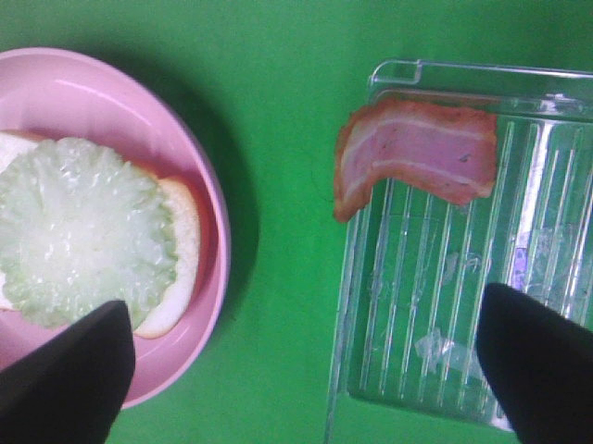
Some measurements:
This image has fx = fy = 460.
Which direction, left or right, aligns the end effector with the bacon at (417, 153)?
right
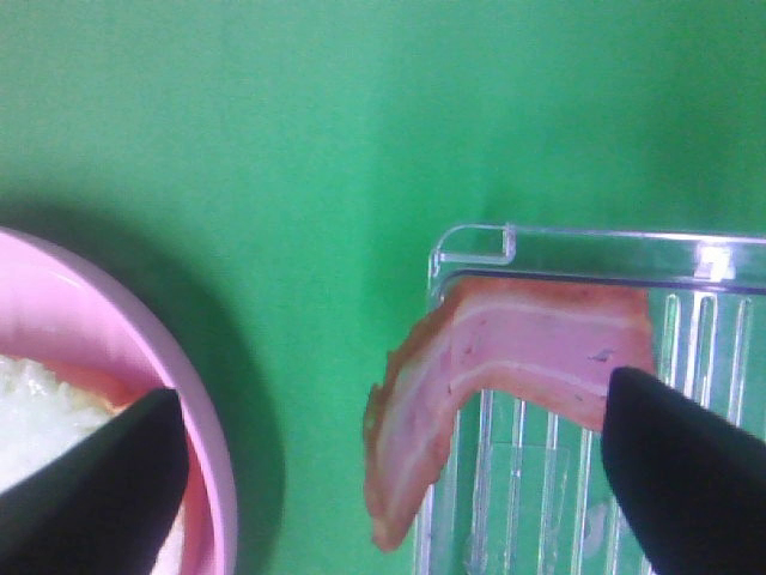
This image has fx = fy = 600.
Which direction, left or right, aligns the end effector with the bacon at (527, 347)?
right
